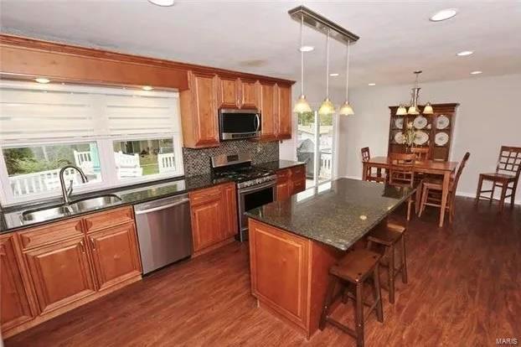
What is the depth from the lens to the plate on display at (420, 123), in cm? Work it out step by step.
Edge pixels: (413, 122), (427, 122)
True size across the view ≈ 30.5 cm
Size in the image = 427 - 413 = 14 px
Focal length ≈ 250 px
Depth = focal length * true size / size in the image = 250 * 30.5 / 14 = 544.6 cm
